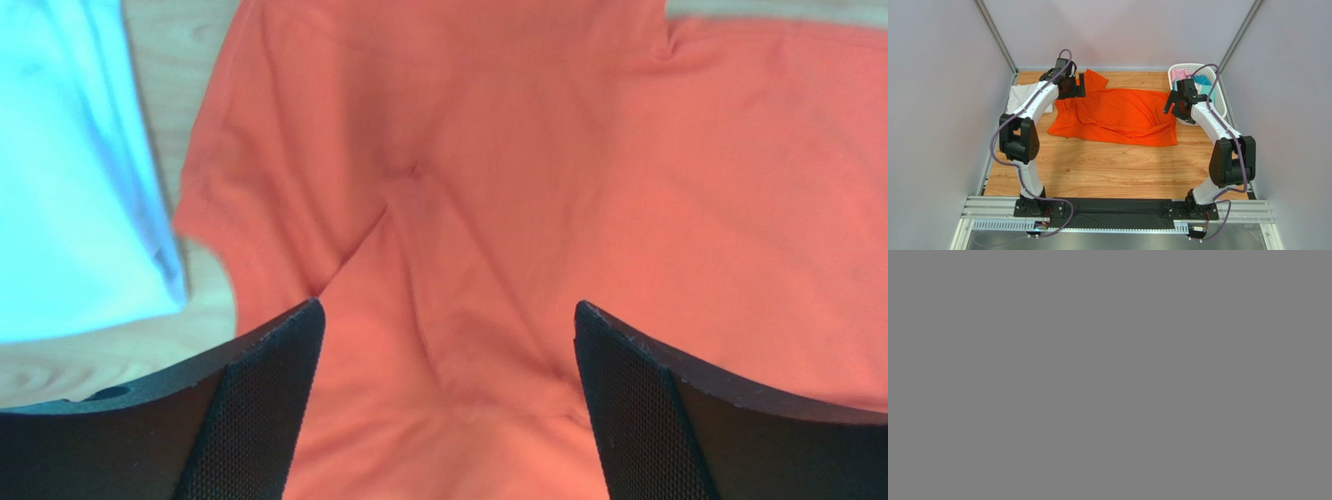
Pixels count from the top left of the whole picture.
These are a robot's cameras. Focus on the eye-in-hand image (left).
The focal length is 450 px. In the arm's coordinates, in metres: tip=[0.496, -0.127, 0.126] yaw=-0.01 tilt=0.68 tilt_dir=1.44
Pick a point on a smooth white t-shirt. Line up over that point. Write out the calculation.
Smooth white t-shirt: at (74, 187)
Where the gripper would land: (429, 244)
Offset right in the picture ≈ -0.173 m
Offset up in the picture ≈ 0.033 m
Picture right, in the arm's axes = (cos(yaw), sin(yaw)) = (cos(-0.01), sin(-0.01)) = (1.000, -0.010)
Picture up, in the arm's axes = (-sin(yaw), cos(yaw)) = (0.010, 1.000)
Move = offset right * picture right + offset up * picture up = -0.173 * (1.000, -0.010) + 0.033 * (0.010, 1.000) = (-0.173, 0.035) m
New position = tip + move = (0.496, -0.127) + (-0.173, 0.035) = (0.323, -0.092) m
Distance to move = sqrt((-0.173)^2 + 0.035^2) = 0.177 m
Lined up before the move (within 0.02 m)? 0.177 >= 0.02, so no
